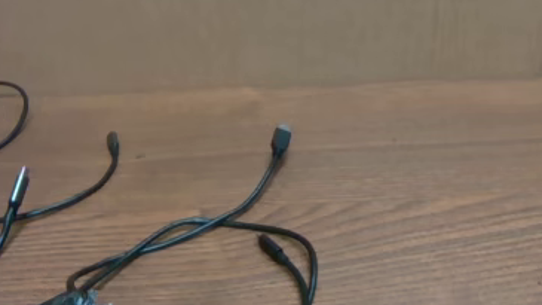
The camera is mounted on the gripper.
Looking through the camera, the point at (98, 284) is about 13.8 inches away.
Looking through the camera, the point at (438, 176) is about 16.5 inches away.
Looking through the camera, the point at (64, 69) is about 25.0 inches away.
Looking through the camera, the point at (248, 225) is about 15.2 inches away.
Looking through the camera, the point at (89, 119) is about 22.9 inches away.
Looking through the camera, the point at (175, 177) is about 18.0 inches away.
